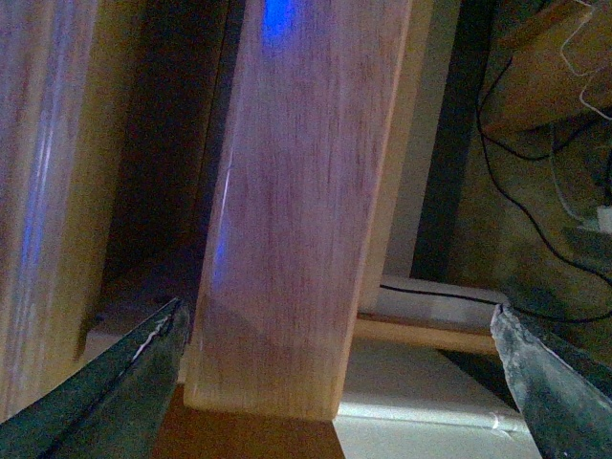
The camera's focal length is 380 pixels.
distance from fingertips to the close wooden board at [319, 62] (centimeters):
6.7
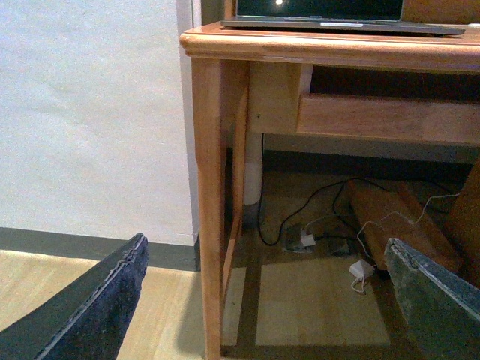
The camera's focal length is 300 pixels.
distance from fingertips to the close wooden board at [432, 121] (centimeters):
34.5
